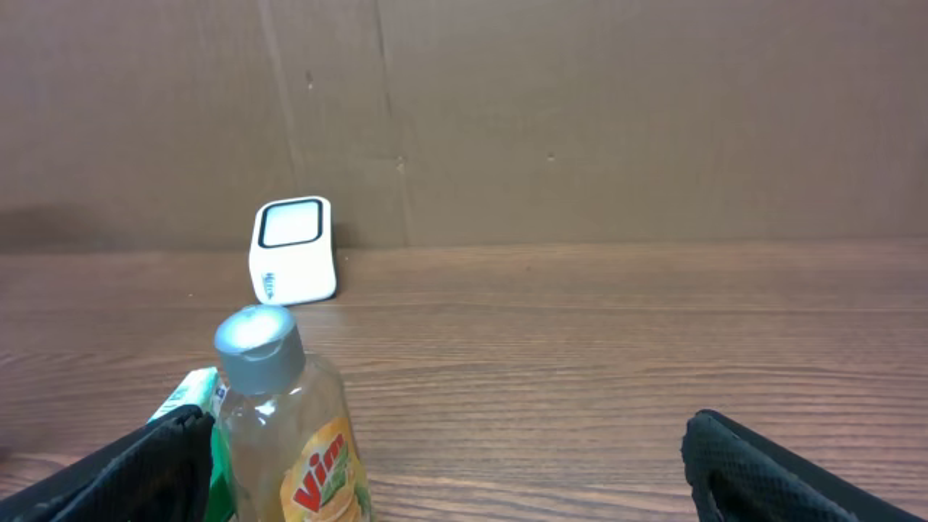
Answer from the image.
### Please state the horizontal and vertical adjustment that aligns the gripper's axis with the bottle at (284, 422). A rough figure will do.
7cm left, then 7cm down

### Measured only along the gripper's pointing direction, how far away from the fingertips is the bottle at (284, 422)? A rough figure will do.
7cm

